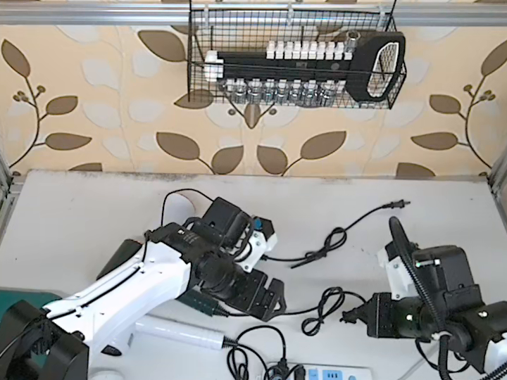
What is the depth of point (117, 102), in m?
1.10
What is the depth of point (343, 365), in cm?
90.2
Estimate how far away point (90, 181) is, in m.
1.24
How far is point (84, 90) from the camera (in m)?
1.08
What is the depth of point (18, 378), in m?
0.51
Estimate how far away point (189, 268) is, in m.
0.62
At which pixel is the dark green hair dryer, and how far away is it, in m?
(202, 302), 0.978 m
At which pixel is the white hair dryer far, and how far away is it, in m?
(336, 238), 1.110 m
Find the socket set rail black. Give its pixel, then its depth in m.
(368, 64), 0.851 m
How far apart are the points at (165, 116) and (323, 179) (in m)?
0.40
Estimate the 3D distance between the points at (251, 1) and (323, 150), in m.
0.40
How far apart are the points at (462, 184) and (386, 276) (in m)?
0.58
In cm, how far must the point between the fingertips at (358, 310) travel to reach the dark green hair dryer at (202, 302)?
28.9
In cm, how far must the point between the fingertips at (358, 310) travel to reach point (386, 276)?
10.6
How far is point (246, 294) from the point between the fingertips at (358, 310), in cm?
21.1
